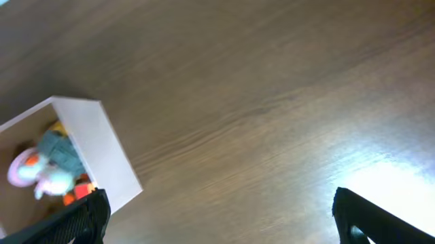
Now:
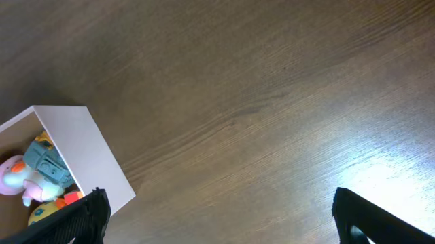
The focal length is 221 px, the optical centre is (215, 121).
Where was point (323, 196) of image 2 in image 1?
[328, 199]
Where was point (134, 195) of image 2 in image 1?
[141, 190]
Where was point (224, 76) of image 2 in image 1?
[235, 77]
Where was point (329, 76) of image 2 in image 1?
[338, 81]
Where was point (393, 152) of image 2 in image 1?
[399, 158]
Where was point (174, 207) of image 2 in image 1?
[180, 203]
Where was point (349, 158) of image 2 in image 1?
[355, 162]
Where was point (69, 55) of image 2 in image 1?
[85, 51]
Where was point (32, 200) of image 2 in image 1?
[43, 193]
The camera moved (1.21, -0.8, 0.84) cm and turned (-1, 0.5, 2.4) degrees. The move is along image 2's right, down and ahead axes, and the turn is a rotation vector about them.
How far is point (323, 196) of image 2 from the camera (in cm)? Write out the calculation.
In image 1: (328, 199)
Lens distortion: small
With the camera's turn undone = (328, 199) rotated by (1, -0.5, -2.4) degrees = (328, 190)
Disparity in y = 190 - 196 = -6 px, too small to triangulate
Depth by eye ~ 35.9 cm
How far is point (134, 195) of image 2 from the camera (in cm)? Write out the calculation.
In image 1: (141, 190)
Lens distortion: small
With the camera's turn undone = (141, 190) rotated by (1, -0.5, -2.4) degrees = (142, 189)
Disparity in x = 142 - 134 = 8 px, too small to triangulate
Depth by eye ~ 38.9 cm
